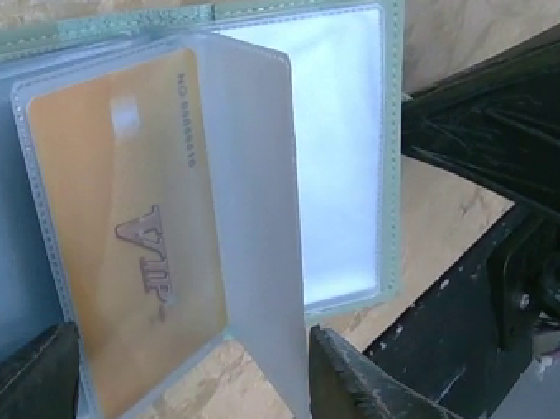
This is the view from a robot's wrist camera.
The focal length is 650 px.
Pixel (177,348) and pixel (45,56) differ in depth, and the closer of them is pixel (45,56).
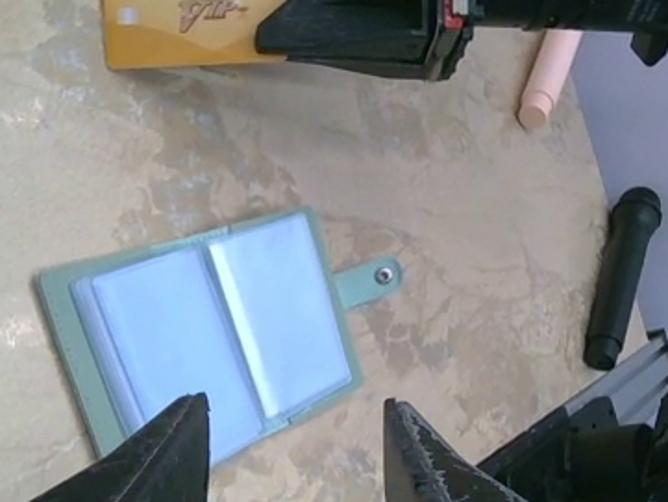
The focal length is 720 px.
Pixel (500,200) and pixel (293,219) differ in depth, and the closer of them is pixel (293,219).
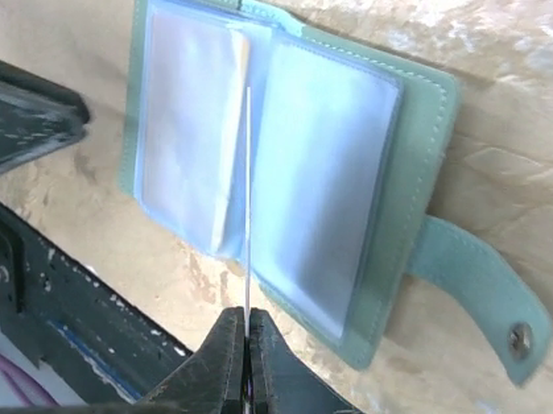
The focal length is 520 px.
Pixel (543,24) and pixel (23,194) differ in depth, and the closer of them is pixel (543,24).
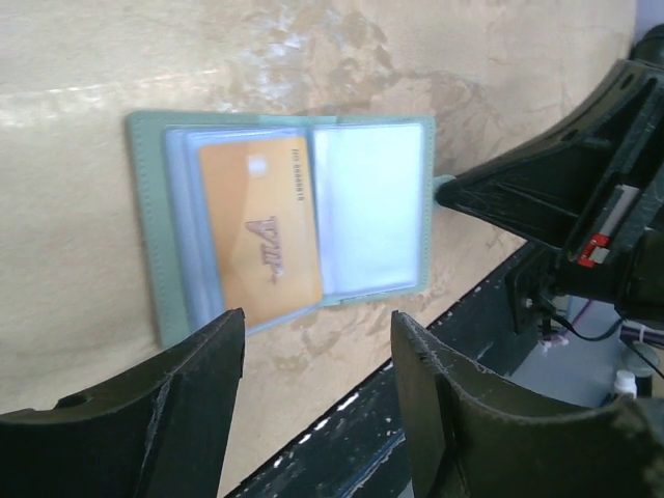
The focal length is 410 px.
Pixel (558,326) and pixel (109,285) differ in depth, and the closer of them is pixel (109,285).
